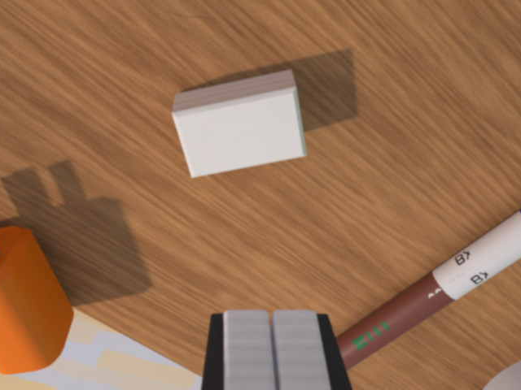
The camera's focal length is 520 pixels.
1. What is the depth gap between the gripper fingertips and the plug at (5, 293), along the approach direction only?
52 mm
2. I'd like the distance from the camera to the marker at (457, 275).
192 mm
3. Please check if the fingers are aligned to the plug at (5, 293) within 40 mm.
no
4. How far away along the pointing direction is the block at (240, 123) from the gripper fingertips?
69 mm
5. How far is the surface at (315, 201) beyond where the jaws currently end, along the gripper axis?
83 mm
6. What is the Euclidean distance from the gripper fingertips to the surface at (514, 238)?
124 mm
